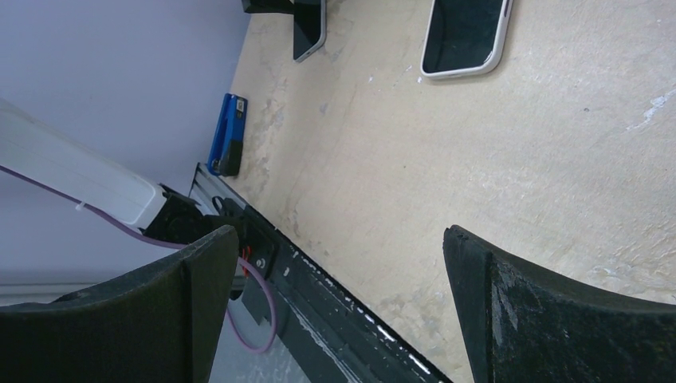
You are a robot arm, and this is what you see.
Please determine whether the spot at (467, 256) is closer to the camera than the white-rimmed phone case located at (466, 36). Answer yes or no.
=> yes
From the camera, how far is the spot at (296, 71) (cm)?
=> 51.9 centimeters.
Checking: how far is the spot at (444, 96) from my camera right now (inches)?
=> Somewhere near 12.5 inches.
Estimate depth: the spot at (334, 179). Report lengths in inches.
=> 16.4 inches.
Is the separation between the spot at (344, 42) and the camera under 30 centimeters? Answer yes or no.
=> no
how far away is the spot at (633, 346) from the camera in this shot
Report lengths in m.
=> About 0.053 meters.
